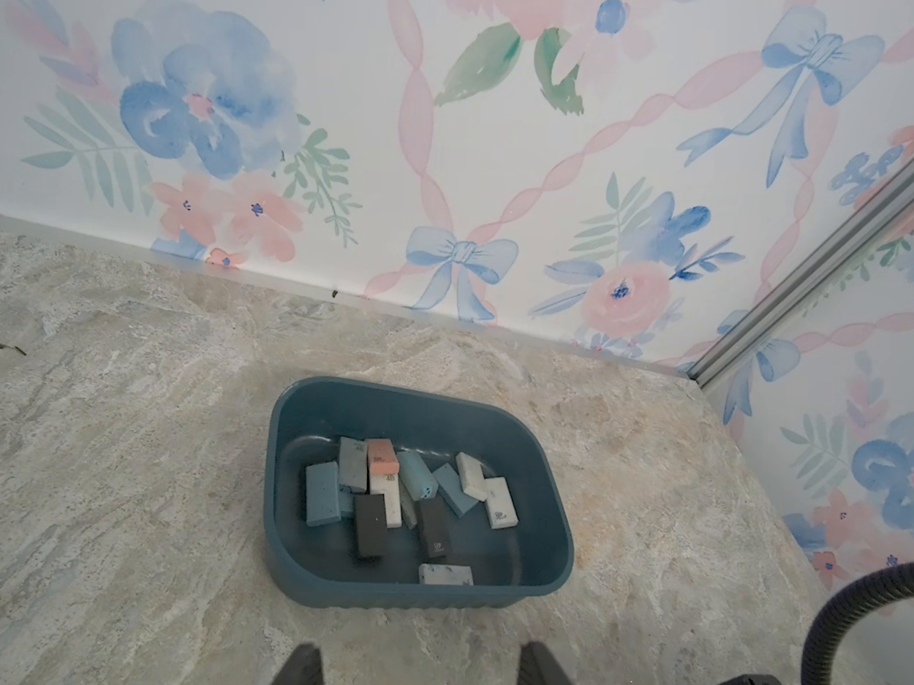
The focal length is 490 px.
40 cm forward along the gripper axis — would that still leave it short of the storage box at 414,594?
No.

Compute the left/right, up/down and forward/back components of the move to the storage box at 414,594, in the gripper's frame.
Left by 0.6 cm, then down by 17.0 cm, then forward by 16.3 cm.

